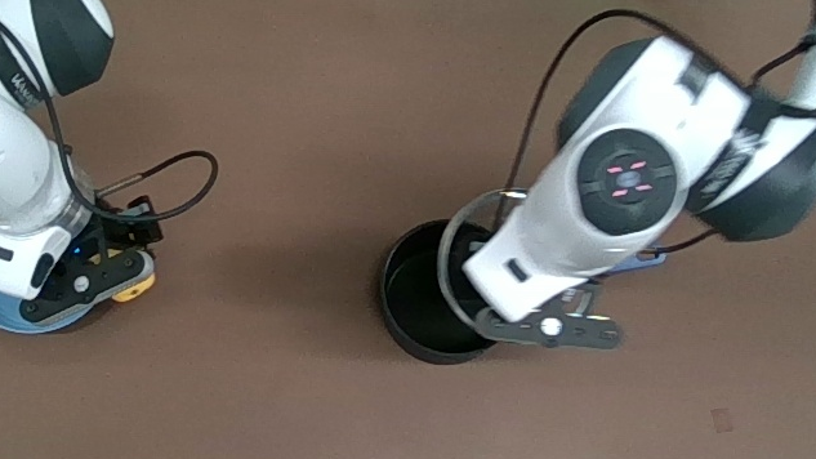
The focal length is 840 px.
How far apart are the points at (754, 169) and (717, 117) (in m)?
0.043
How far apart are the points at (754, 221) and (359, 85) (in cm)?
69.0
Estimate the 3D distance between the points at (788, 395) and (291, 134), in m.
0.721
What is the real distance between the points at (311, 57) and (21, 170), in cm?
65.7
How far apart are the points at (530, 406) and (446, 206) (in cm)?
28.3
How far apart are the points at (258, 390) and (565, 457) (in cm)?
38.5
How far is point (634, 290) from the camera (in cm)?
109.5
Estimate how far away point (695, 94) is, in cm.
57.4
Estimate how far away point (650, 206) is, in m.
0.534
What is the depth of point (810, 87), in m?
0.586
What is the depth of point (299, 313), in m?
1.083
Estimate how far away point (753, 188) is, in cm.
57.3
